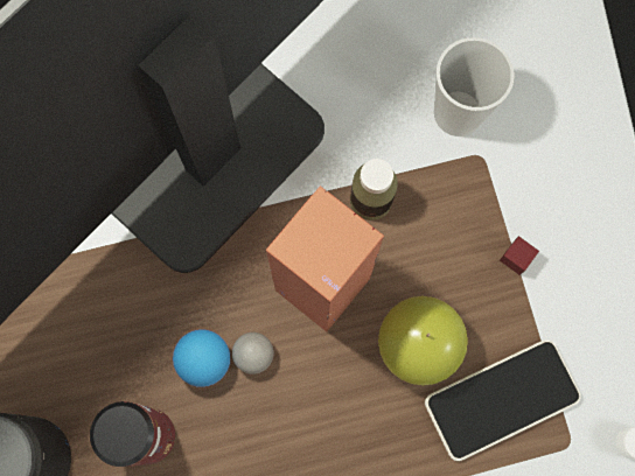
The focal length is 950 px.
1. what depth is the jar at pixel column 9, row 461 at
~78.9cm
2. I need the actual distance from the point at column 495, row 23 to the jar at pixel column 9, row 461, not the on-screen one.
~64.6cm
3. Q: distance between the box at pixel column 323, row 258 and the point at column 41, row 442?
~29.6cm
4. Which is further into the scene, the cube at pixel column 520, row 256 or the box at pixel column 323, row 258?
The cube
